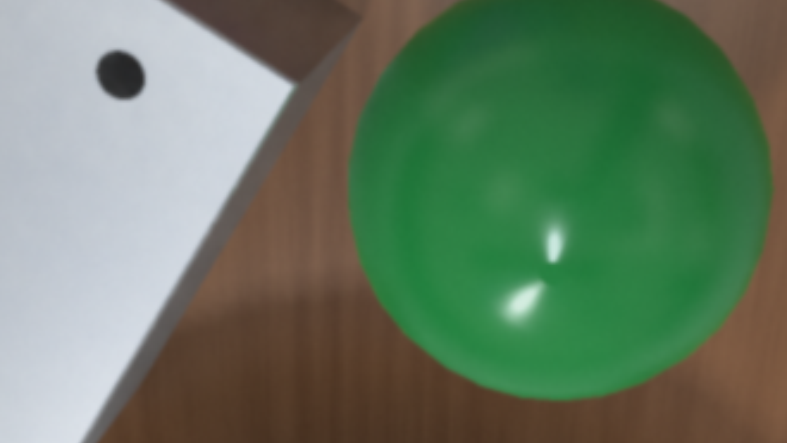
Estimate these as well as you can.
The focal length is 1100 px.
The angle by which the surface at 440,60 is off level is 63°.
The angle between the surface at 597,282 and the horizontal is 9°.
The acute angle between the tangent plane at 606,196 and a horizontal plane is 23°.
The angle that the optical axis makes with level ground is 67°.
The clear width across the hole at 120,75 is 0.7 centimeters.
